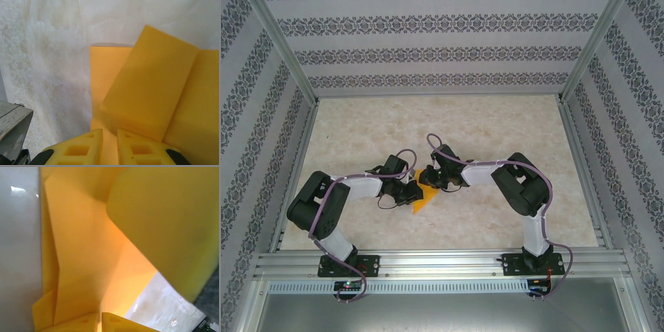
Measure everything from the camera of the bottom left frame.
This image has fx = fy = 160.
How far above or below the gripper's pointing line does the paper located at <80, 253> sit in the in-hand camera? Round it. up by 0.05 meters
